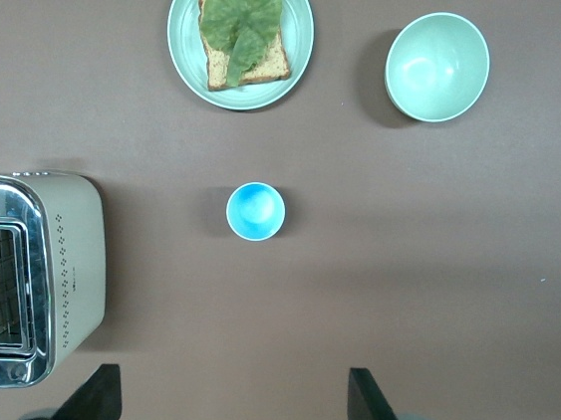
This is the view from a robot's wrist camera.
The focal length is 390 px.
remaining TCP advance to the toaster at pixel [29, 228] = 10in.
Image vertical correction to aim the fingers at the toaster = Up.
the toaster left-right relation to gripper = Left.
